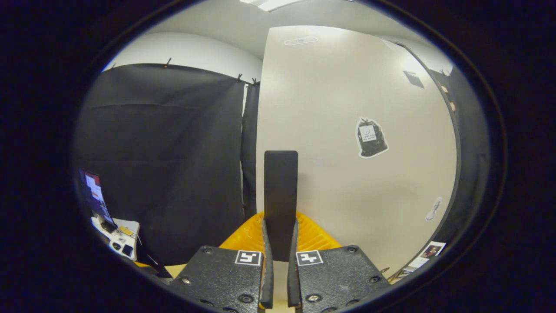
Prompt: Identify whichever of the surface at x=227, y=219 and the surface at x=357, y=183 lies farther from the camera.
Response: the surface at x=227, y=219

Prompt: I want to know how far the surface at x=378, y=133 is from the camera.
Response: 0.148 metres

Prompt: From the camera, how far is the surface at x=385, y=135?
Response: 0.144 metres

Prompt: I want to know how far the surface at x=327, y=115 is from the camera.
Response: 0.178 metres

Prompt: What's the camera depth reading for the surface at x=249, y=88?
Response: 0.883 metres

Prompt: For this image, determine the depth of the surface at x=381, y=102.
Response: 0.144 metres

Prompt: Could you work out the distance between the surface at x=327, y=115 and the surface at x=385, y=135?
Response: 0.090 metres

